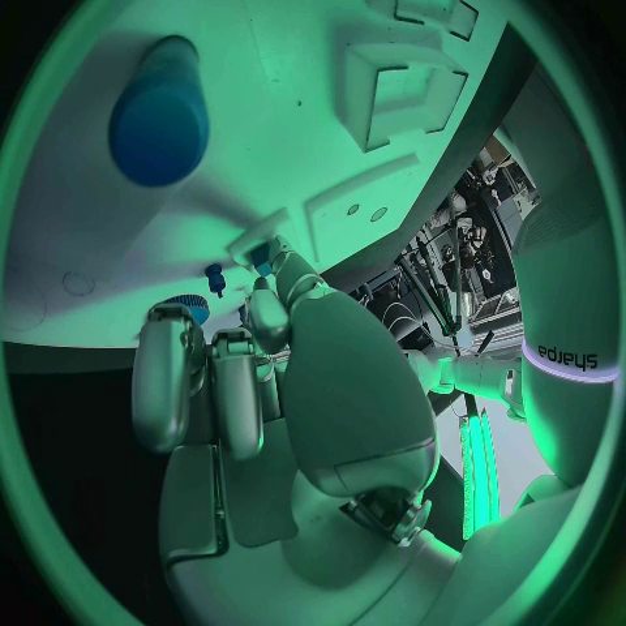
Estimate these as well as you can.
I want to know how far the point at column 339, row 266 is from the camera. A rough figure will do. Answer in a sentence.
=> Seen from the camera, the point at column 339, row 266 lies at a depth of 320 millimetres.
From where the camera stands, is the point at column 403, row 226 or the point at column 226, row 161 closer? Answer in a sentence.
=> Between the point at column 403, row 226 and the point at column 226, row 161, the one more in the foreground is the point at column 226, row 161.
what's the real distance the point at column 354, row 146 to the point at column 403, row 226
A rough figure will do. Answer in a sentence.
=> The Euclidean distance from the point at column 354, row 146 to the point at column 403, row 226 measures 264 millimetres.
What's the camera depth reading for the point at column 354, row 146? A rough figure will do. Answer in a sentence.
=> The point at column 354, row 146 sits 96 millimetres from the camera.
